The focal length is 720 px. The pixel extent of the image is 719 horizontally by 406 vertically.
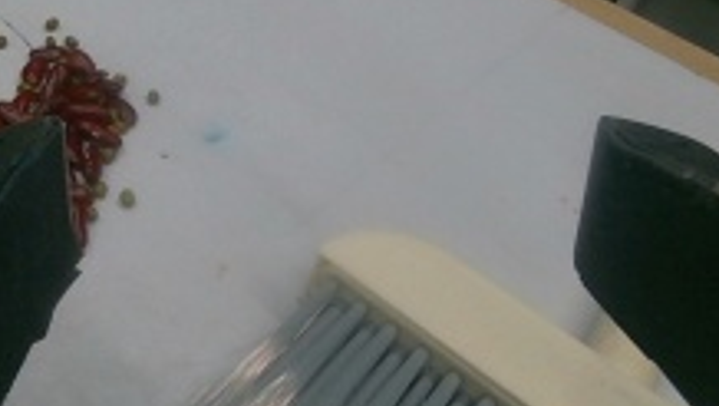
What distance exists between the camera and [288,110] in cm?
27.5

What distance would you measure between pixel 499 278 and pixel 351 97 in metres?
0.10

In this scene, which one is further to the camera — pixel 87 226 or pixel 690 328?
pixel 87 226

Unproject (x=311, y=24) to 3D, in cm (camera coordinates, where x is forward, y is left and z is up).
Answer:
(32.9, 2.2, 8.3)

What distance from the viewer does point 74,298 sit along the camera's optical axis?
185 millimetres

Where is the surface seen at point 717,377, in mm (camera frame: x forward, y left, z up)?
(82, -37, -18)

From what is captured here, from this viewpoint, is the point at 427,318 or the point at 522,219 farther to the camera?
the point at 522,219

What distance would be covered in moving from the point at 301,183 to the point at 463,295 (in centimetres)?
7.0

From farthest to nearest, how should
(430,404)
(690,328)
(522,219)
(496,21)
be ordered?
(496,21)
(522,219)
(430,404)
(690,328)

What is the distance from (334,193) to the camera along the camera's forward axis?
25.1 cm

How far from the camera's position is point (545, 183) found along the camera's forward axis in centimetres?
29.6

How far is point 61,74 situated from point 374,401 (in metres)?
0.15

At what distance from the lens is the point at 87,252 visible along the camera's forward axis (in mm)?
197

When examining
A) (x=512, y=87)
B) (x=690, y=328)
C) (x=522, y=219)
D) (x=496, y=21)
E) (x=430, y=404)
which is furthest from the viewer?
(x=496, y=21)

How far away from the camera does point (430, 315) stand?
201 mm

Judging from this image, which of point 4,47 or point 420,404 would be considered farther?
point 4,47

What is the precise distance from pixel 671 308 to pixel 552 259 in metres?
0.18

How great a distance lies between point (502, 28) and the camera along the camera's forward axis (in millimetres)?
387

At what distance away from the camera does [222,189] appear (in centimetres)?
23.3

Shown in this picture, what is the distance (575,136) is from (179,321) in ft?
0.68

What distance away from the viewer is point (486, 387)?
0.19 m

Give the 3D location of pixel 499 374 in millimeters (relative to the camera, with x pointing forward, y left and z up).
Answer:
(192, -35, -43)

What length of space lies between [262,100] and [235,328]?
10.6 centimetres
